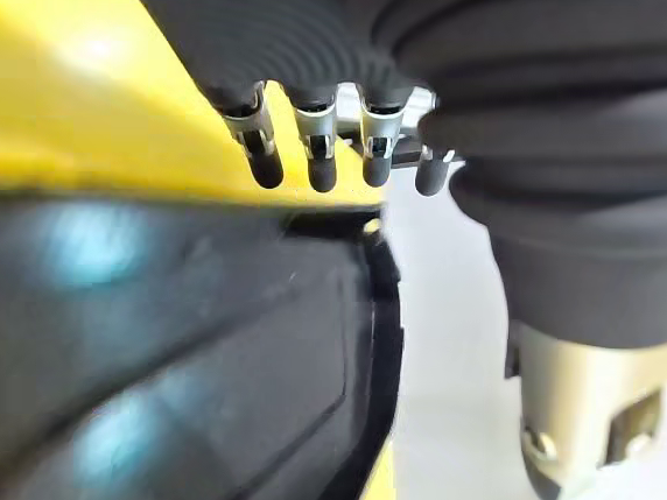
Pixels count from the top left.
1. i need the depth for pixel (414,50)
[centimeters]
6.5 centimeters.
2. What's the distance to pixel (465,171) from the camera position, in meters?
0.094 meters.
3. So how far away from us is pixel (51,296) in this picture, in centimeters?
12.9 centimeters.
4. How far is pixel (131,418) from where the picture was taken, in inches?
6.6 inches.
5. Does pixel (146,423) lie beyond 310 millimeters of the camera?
No.
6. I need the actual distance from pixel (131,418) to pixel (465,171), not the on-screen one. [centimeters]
17.7 centimeters.
